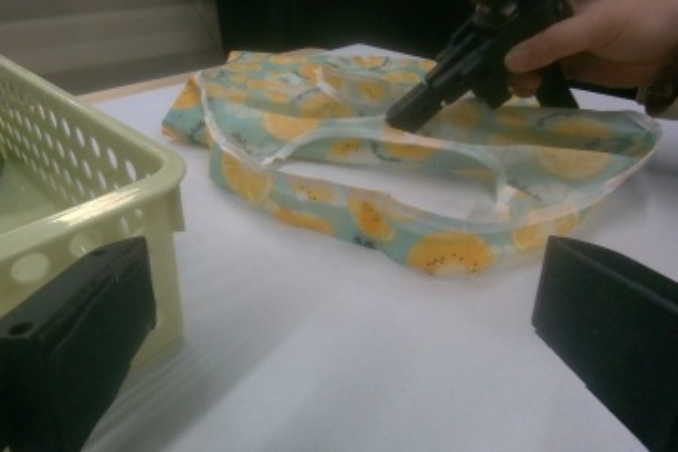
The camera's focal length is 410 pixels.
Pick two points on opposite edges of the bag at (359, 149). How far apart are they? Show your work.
Physical size ≈ 31.1 cm
Edge pixels: (175, 103), (588, 207)
Size in pixels = √((588 − 175)² + (207 − 103)²) = 426 px
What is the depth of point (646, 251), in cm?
24.6
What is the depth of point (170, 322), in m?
0.168
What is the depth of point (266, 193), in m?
0.250
